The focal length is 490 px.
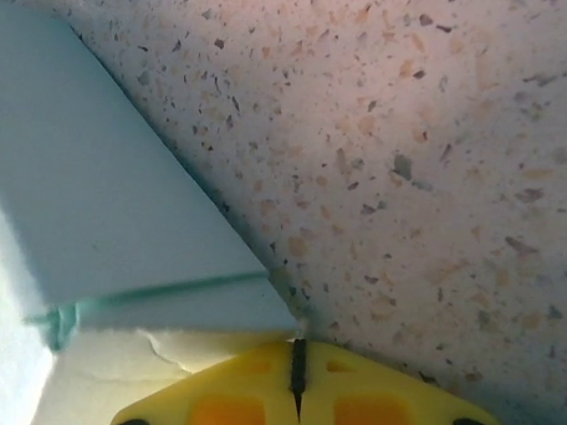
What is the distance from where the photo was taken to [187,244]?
9.1 centimetres

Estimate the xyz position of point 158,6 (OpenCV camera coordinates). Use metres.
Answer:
(-0.029, -0.048, 0.112)

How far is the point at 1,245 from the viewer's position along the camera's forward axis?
0.242ft

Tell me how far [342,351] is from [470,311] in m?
0.023

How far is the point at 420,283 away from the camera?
7.9cm

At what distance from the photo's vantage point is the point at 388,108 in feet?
0.256

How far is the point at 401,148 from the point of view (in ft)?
0.255

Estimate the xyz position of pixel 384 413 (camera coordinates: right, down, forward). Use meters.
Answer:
(0.015, 0.029, 0.072)

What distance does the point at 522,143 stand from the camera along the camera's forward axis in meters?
0.066

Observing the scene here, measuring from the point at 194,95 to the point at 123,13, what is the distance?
0.112 feet

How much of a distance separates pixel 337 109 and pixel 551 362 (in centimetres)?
5.1

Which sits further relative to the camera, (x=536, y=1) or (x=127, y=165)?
(x=127, y=165)

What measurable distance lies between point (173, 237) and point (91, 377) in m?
0.026

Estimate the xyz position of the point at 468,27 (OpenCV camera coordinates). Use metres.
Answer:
(0.027, -0.027, 0.068)

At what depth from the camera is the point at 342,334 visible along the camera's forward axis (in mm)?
90

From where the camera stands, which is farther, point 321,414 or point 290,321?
point 290,321

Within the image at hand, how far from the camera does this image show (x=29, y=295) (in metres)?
0.068

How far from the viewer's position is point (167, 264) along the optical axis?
0.276ft

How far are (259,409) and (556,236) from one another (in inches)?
1.87

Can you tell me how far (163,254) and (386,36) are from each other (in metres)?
0.052
